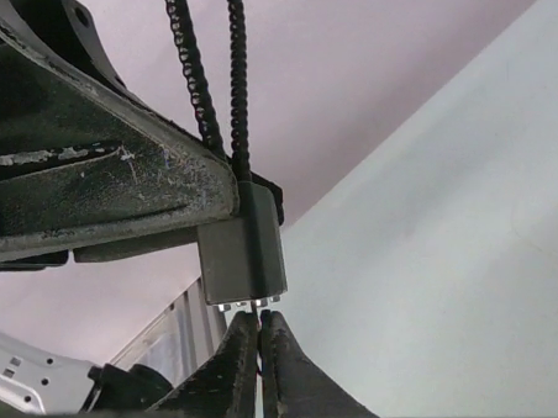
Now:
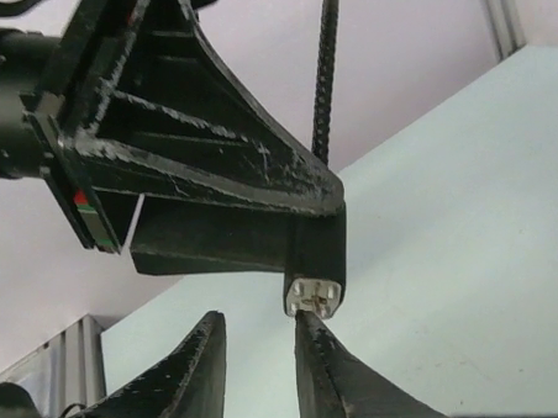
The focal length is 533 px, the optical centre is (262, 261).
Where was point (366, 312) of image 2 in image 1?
[490, 249]
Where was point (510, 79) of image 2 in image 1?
out of view
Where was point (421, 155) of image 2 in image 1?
[541, 50]
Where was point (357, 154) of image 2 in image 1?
[462, 59]
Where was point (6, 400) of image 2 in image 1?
[139, 378]
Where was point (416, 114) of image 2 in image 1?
out of view
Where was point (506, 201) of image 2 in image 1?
out of view
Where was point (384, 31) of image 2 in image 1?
out of view
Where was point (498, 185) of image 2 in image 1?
out of view
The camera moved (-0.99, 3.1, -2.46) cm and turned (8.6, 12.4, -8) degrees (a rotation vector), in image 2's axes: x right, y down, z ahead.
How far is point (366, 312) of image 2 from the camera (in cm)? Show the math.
Match in image 1: (490, 249)
Lens distortion: small
Without the rotation = (490, 249) rotated by (-8.6, -12.4, 8) degrees = (359, 350)
Shift in y = 350 - 312 = 38 px
Pixels from centre = 350 - 261 = 89 px
Depth = (focal length * move down - pixels from centre * move ahead) / shift = (533 * 3.1 - 89 * (-2.46)) / 38 = (1652.3 - (-218.94)) / 38 = 1871.24 / 38 = 49.2 cm
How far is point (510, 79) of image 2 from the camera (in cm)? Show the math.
Match in image 1: out of view, so can't triangulate
Depth: about 67.7 cm
